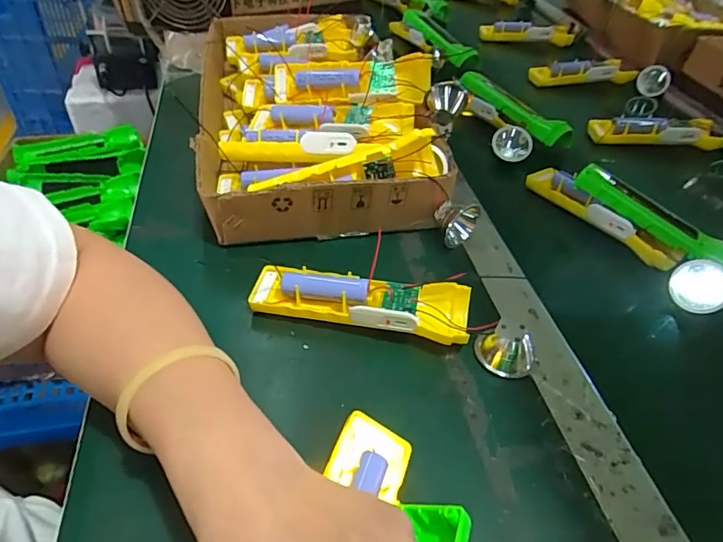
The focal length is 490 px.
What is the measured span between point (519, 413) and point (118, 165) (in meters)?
0.64

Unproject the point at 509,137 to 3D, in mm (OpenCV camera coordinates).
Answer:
(173, -155, 567)

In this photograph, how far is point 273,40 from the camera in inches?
24.67

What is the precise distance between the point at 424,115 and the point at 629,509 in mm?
367

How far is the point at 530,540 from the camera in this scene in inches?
10.59

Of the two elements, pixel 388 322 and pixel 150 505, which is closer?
pixel 150 505

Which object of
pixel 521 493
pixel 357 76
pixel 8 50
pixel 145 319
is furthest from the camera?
pixel 8 50

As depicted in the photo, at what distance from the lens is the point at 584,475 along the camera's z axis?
29.9 centimetres

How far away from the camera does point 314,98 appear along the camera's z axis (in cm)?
50.4

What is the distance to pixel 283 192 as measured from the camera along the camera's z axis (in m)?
0.39

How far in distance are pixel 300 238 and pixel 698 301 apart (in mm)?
343

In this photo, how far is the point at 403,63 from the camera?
499mm

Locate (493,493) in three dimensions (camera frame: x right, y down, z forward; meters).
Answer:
(0.078, 0.131, 0.287)

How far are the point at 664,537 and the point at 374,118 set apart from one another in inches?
15.49

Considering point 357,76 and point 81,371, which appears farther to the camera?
point 357,76

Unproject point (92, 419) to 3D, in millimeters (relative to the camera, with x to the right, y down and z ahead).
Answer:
(-165, 91, 298)

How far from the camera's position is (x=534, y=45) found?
87.5 cm

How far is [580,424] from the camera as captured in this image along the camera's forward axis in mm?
323

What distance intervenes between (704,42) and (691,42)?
0.03 m

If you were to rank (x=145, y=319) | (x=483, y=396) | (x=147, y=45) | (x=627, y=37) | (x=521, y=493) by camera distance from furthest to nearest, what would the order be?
1. (x=147, y=45)
2. (x=627, y=37)
3. (x=483, y=396)
4. (x=521, y=493)
5. (x=145, y=319)

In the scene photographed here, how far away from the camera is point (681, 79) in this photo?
2.413ft

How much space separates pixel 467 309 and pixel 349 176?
0.15 meters

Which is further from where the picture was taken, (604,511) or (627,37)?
(627,37)
